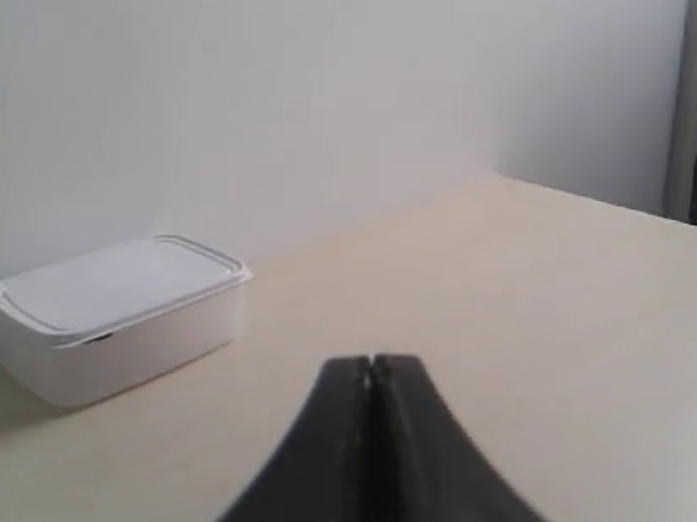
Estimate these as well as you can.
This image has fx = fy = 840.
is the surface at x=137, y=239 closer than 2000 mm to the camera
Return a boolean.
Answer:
true
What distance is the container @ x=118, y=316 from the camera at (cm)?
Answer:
63.1 cm
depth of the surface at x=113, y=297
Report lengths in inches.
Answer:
25.9 in
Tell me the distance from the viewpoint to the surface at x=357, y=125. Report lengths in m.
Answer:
0.922 m
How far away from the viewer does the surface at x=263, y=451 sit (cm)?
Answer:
58.0 cm
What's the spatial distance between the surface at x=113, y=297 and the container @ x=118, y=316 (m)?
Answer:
0.032 m
